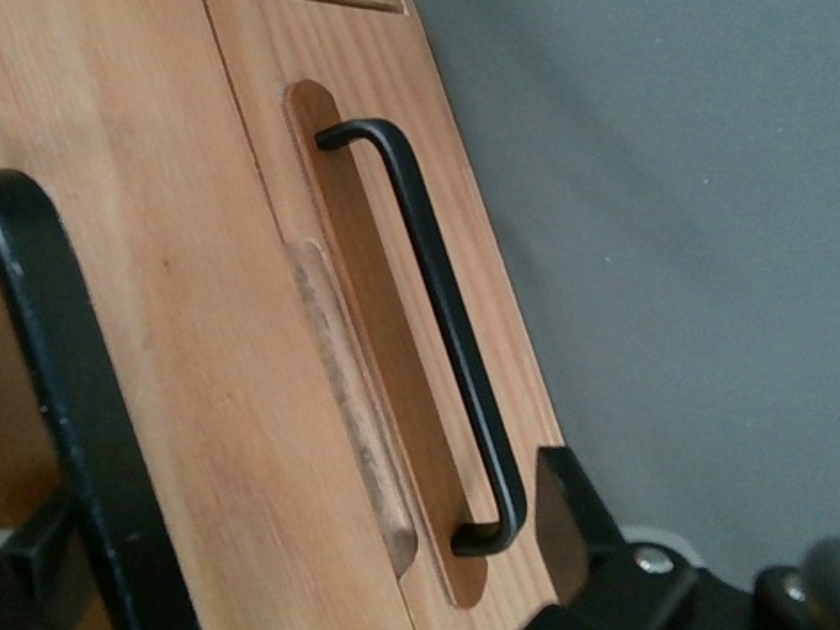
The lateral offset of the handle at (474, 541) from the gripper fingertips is 1.8 in right.
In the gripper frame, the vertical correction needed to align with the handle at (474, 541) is 2.8 in down.
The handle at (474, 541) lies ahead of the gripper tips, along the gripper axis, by 3.1 in.
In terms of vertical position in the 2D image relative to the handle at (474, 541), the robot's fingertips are further up.
